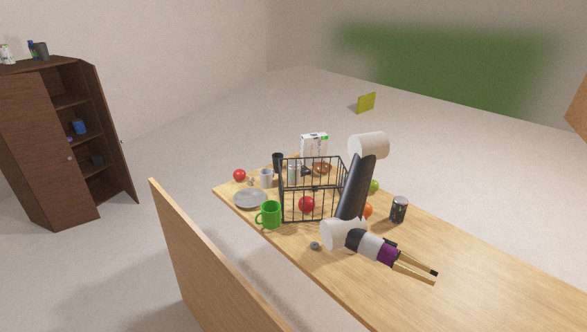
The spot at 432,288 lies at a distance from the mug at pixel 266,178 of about 90 centimetres.
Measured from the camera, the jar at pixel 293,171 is 158 centimetres away.
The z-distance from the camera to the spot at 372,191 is 155 centimetres.
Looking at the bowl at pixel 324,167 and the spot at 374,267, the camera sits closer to the spot at 374,267.
